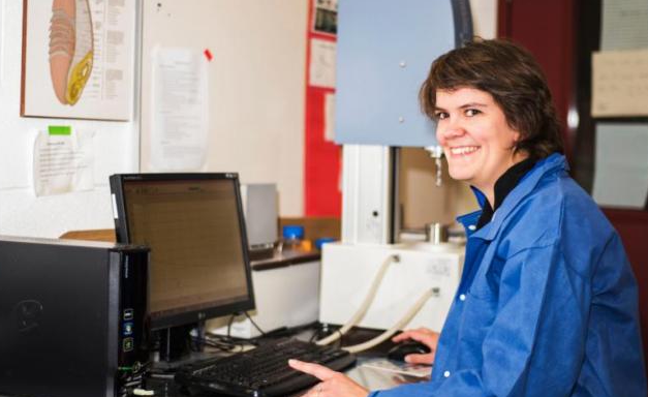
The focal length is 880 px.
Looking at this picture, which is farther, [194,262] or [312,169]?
[312,169]

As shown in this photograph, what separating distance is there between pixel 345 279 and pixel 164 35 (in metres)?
0.79

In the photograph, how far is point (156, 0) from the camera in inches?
87.8

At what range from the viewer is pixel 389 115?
2305mm

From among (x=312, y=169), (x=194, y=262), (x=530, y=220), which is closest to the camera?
(x=530, y=220)

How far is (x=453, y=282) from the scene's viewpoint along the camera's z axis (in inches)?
87.9

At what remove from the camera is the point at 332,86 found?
2987mm

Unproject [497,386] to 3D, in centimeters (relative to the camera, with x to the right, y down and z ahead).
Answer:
(28, 30, 141)

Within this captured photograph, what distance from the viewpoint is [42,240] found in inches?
64.0

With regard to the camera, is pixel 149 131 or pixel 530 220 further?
pixel 149 131

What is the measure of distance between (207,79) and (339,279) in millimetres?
652

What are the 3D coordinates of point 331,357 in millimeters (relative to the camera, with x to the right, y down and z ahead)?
(16, 350, 1947)

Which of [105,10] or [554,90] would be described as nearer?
[105,10]

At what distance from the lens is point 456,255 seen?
223 centimetres

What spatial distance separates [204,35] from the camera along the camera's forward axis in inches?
94.7

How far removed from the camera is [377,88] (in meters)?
2.32

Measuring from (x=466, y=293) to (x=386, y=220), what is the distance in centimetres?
69

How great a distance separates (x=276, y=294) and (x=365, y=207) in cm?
34

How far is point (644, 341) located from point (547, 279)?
1.86 meters

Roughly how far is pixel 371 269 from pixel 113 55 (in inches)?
33.4

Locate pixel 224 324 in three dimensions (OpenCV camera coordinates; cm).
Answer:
(-26, 33, 231)

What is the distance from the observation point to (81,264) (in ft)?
5.11

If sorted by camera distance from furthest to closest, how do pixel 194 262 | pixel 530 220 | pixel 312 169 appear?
pixel 312 169 → pixel 194 262 → pixel 530 220
